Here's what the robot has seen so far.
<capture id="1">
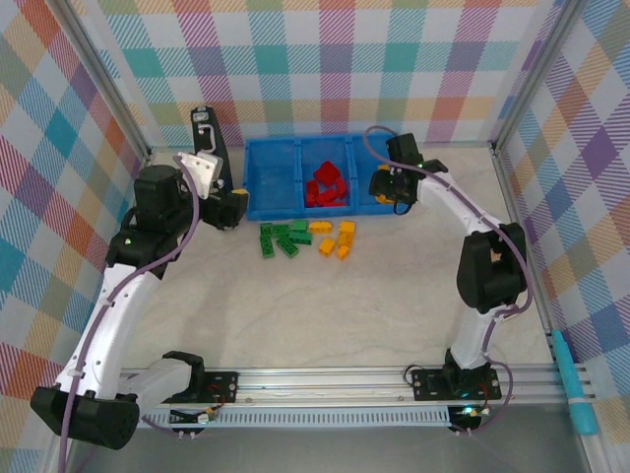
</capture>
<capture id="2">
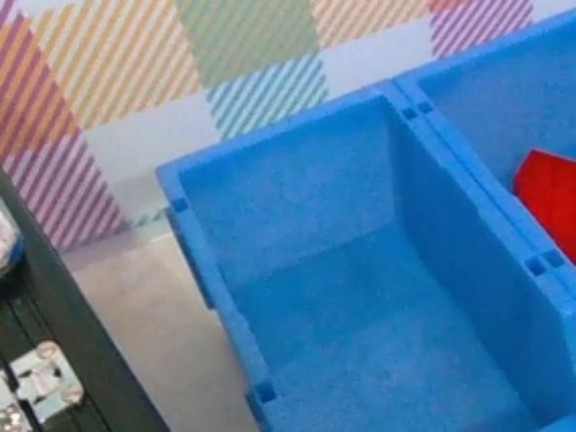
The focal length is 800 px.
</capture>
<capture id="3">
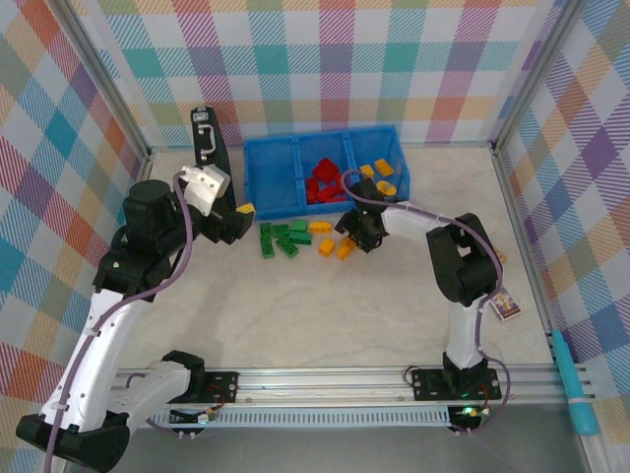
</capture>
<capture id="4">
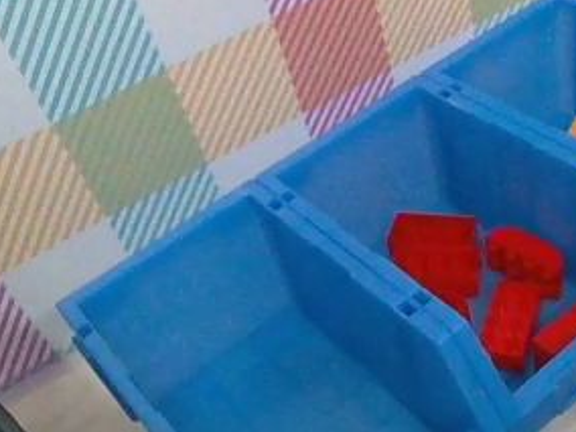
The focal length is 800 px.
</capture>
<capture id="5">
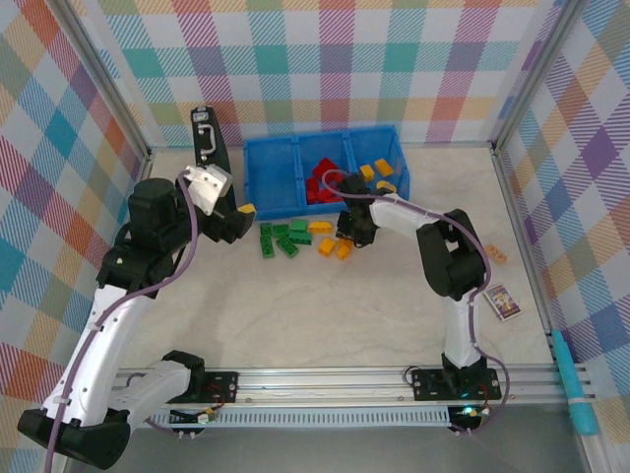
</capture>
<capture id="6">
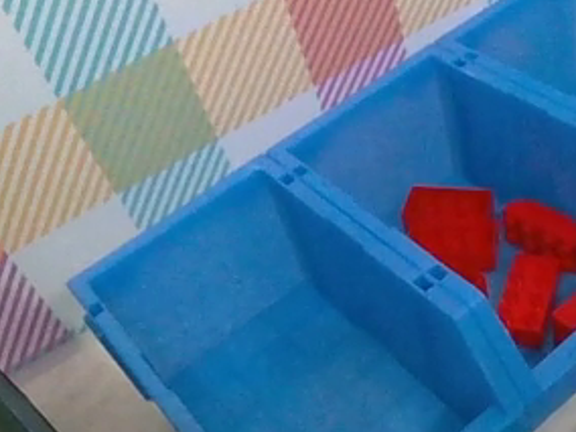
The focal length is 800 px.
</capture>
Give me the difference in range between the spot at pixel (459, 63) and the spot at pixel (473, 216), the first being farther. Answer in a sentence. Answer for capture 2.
My estimate is 7.7 centimeters.

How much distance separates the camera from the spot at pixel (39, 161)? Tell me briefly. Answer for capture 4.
58.6 centimeters, roughly.

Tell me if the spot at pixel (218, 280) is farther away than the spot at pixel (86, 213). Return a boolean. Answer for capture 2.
False

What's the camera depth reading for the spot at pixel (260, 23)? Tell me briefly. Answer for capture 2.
Maybe 55.9 centimeters.

